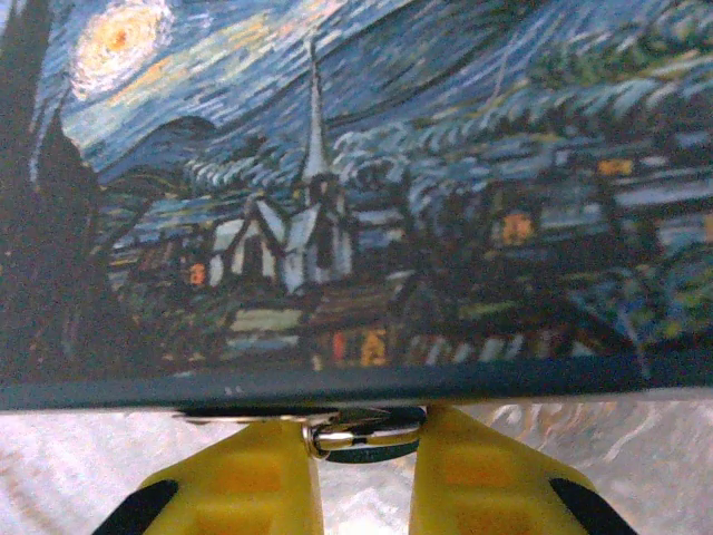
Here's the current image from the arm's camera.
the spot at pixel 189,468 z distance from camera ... 3 inches
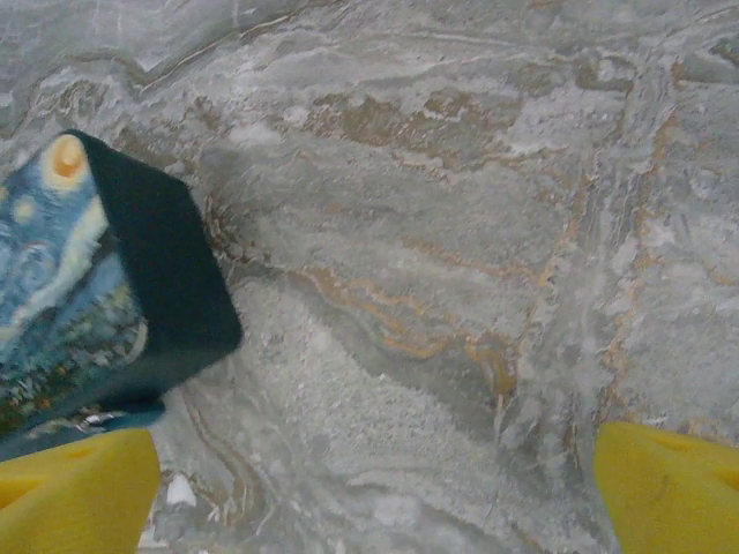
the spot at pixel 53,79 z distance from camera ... 14 inches
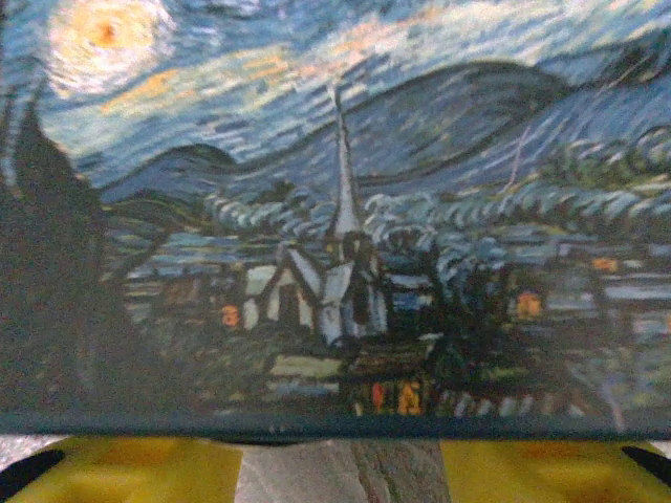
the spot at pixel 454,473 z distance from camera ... 3 inches
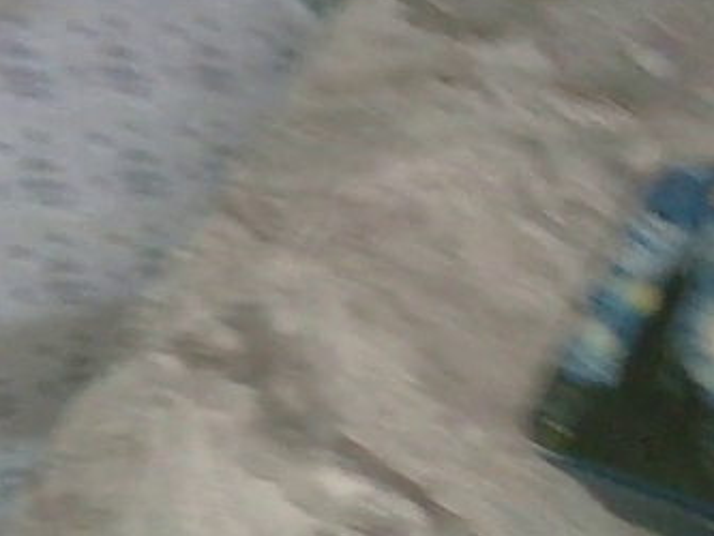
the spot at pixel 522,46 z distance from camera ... 22 inches
